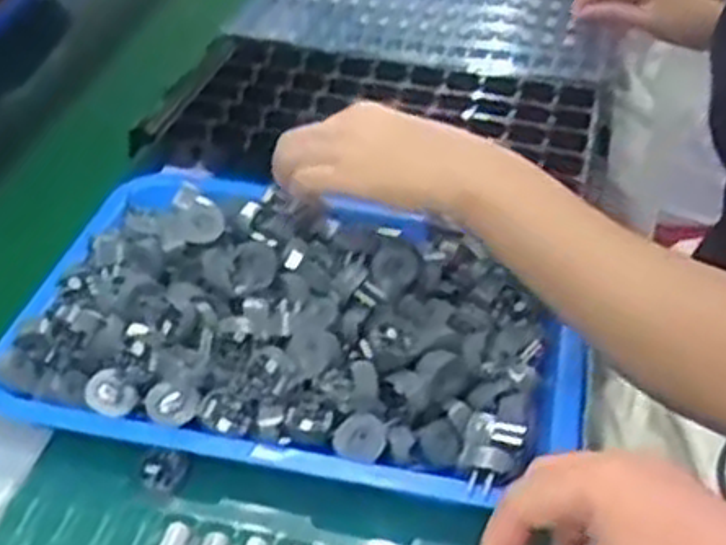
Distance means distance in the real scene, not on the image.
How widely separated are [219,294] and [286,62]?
15.29 inches

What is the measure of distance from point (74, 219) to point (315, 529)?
1.011 meters

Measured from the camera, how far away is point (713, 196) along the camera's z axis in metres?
1.246

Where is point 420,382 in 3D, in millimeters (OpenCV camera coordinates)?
(31, 60, 600)

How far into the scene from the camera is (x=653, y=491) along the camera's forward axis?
1.616 feet

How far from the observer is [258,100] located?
90.9 centimetres

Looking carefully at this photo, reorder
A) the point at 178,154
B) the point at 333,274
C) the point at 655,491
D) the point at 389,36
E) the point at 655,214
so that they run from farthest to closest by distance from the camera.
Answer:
the point at 655,214, the point at 389,36, the point at 178,154, the point at 333,274, the point at 655,491

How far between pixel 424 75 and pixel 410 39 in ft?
0.349

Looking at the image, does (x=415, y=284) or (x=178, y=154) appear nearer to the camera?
(x=415, y=284)

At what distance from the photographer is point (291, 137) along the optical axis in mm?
671

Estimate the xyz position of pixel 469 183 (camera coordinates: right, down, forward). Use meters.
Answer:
(0.061, -0.052, 0.636)

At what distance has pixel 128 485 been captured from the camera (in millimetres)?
571

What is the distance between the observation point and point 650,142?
1213 millimetres

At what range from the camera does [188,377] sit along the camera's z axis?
0.585 m

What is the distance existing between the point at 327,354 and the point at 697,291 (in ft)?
0.644

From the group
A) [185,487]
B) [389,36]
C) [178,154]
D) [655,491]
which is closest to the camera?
[655,491]

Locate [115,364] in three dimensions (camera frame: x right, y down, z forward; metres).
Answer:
(-0.140, 0.052, 0.608)

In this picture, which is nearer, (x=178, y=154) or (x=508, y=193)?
(x=508, y=193)

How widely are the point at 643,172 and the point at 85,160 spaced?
74.6 centimetres

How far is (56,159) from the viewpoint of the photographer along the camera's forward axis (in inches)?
57.29

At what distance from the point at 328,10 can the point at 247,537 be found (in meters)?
0.662

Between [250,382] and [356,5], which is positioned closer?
[250,382]

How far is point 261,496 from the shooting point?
0.581 metres
